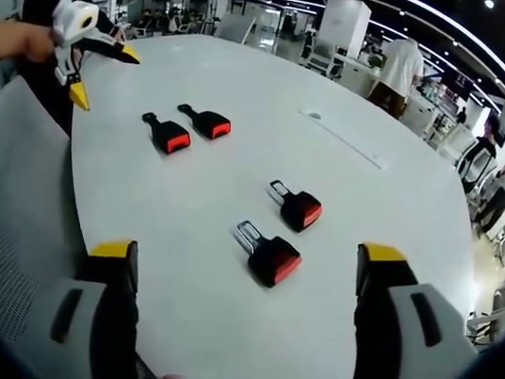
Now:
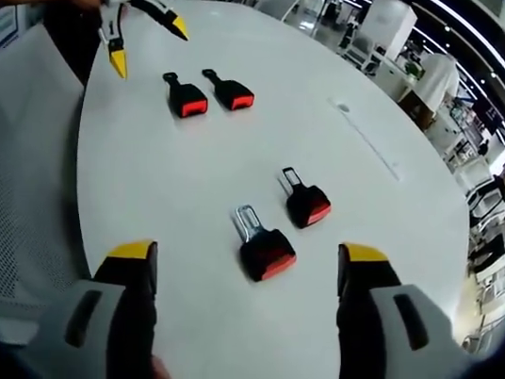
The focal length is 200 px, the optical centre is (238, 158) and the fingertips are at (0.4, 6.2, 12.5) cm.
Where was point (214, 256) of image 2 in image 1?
[223, 271]
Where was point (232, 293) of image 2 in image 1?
[247, 301]
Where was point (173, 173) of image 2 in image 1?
[170, 205]
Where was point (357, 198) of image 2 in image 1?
[346, 194]
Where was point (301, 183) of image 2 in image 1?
[289, 192]
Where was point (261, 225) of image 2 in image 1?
[262, 236]
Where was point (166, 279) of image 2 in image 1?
[179, 297]
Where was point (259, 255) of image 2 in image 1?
[268, 262]
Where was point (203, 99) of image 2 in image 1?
[184, 133]
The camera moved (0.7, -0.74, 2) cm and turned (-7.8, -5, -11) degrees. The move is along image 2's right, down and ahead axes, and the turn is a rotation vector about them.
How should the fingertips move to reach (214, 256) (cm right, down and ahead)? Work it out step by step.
In image 1: (223, 271)
Lens distortion: too large to triangulate
Depth by eye ≈ 19.4 cm
Right of the camera ≈ -2.6 cm
Down from the camera ≈ 10.6 cm
Offset = (right, down, depth) - fingertips = (-2.6, 10.6, 19.4) - (0.4, 6.2, 12.5) = (-3.0, 4.4, 6.9) cm
If I closed now, would that point be between the fingertips? no
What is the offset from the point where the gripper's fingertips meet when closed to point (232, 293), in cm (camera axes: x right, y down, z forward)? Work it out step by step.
In image 1: (247, 301)
Lens distortion: too large to triangulate
Depth by eye ≈ 17.1 cm
Right of the camera ≈ -0.6 cm
Down from the camera ≈ 13.9 cm
Offset = (right, down, depth) - fingertips = (-0.6, 13.9, 17.1) - (0.4, 6.2, 12.5) = (-1.0, 7.7, 4.6) cm
If I closed now, would that point be between the fingertips? no
